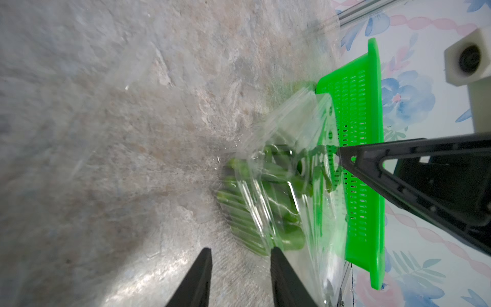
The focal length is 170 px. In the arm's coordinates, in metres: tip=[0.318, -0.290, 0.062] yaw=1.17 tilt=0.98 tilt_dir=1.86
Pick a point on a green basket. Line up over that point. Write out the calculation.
Green basket: at (352, 84)
Going straight down, the gripper lands at: (193, 234)
Gap right in the image ≈ 0.243 m
Gap up in the image ≈ 0.173 m
Image right, in the arm's axes = (cos(yaw), sin(yaw)) = (cos(1.17), sin(1.17)) = (0.390, 0.921)
Image up, in the arm's axes = (-sin(yaw), cos(yaw)) = (-0.921, 0.390)
Move = gap right × image right + gap up × image up = 0.243 × (0.390, 0.921) + 0.173 × (-0.921, 0.390) = (-0.065, 0.291) m
Target = tip + move = (0.318, -0.290) + (-0.065, 0.291) = (0.253, 0.001) m
Length of the move = √((-0.065)² + 0.291²) = 0.298 m
Lined up to begin with (within 0.02 m)? 0.298 ≥ 0.02, so no
